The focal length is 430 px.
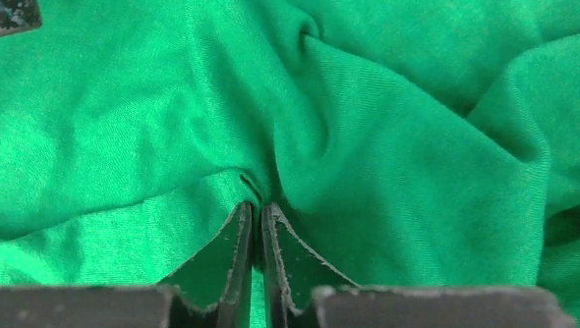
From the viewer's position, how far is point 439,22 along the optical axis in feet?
0.446

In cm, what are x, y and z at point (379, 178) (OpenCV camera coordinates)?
(2.7, 0.4, 13.2)

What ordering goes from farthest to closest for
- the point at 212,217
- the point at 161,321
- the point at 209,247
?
the point at 212,217 > the point at 209,247 > the point at 161,321

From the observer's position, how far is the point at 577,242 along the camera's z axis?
128 millimetres

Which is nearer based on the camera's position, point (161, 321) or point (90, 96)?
point (161, 321)

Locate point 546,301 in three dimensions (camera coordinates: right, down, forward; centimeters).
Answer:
(2.1, 1.2, 3.7)

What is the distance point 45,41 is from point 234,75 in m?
0.080

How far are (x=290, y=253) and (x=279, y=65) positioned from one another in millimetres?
64

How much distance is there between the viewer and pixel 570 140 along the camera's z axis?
0.421ft

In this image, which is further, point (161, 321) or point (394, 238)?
point (394, 238)

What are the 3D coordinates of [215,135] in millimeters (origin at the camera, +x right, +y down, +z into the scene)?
(-25, -10, 141)

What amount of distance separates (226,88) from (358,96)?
0.137ft

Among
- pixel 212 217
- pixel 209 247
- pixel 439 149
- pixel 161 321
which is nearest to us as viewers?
pixel 161 321

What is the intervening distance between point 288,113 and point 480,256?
70 millimetres

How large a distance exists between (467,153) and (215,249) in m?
0.075

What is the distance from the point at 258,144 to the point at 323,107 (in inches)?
0.98

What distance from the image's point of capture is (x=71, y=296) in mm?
33

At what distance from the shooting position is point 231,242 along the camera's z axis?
104mm

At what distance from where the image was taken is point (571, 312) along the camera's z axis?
4.80 inches

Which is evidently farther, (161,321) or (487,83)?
(487,83)

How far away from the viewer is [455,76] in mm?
136

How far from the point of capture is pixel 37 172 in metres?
0.163

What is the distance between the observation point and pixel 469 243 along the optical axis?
4.90 inches
